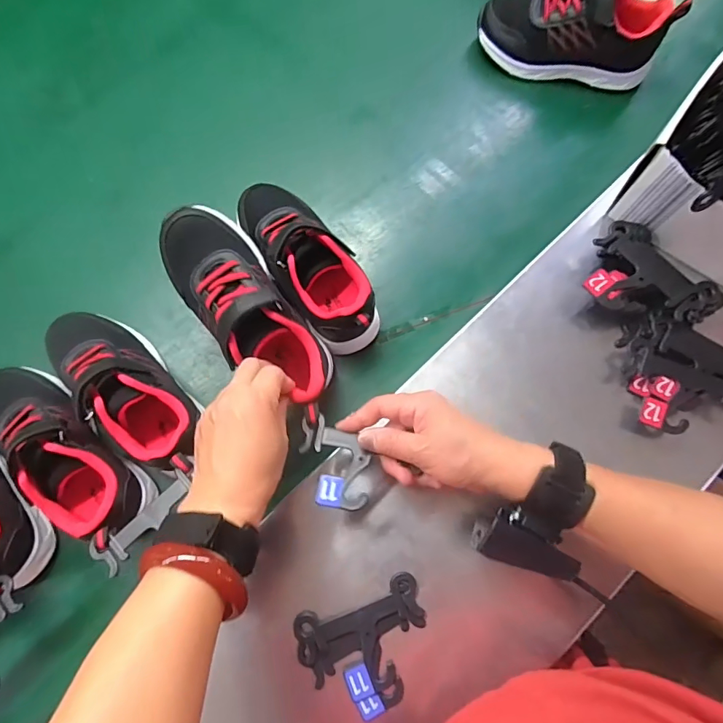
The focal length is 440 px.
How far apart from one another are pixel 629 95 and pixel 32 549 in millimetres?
793

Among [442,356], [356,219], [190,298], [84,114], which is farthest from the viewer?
[84,114]

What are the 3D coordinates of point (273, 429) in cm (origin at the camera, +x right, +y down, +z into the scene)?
(-6.3, 5.0, 31.1)

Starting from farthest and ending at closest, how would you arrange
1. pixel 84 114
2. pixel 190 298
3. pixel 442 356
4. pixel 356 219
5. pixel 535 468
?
pixel 84 114, pixel 356 219, pixel 442 356, pixel 190 298, pixel 535 468

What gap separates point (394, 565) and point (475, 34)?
0.604 m

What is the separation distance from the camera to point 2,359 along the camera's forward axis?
1.758 ft

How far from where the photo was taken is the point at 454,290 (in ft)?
1.520

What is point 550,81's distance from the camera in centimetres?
55.3

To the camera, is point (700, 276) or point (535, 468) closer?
point (535, 468)

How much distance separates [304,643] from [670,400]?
370 millimetres

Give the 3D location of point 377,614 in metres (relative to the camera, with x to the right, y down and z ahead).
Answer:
(0.013, 0.204, 0.344)

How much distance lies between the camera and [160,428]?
0.399 metres

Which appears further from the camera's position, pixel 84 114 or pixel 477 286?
pixel 84 114

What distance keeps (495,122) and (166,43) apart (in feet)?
1.391

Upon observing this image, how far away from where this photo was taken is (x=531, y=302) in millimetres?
446

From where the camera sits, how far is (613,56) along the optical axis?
1.749 ft

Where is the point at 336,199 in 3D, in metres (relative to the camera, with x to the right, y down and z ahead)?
(-0.029, -0.178, 0.505)

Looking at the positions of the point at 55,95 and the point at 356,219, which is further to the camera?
the point at 55,95

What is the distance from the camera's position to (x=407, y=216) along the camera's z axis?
0.503m

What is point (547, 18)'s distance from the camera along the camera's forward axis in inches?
20.47

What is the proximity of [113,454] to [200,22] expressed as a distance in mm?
556

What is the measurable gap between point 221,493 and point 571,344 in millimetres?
346

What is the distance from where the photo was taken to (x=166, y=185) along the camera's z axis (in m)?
0.561
